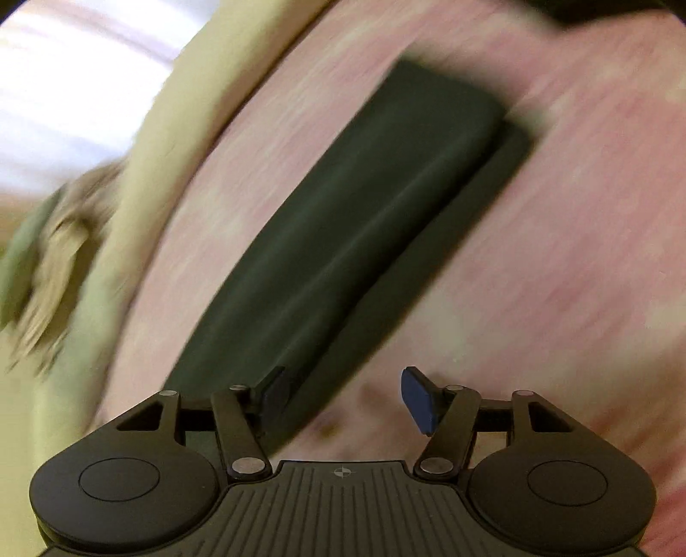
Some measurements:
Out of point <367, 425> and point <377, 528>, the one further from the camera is point <367, 425>.
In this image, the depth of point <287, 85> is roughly 401 millimetres.
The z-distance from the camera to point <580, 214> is 150 millimetres.
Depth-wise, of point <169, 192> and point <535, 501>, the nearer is point <535, 501>.
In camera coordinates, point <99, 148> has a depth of 1078 millimetres.
